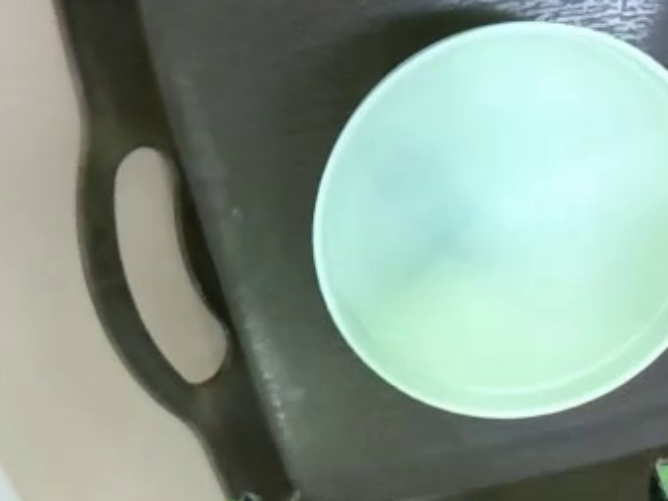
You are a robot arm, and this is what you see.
Judging by eye, point <2, 169> is two hundred twenty-nine millimetres from the camera.
Point <142, 8> has a depth from the camera of two hundred twelve millimetres.
Weighing point <620, 396> against point <294, 98> for camera distance, the nearer is point <294, 98>.
Of point <288, 96> and point <210, 427>, the camera is closer to point <288, 96>.
The image puts point <296, 137> at a depth of two hundred thirty-three millimetres.
Between point <2, 169> and point <620, 396>, the distance is two hundred fifty-seven millimetres.
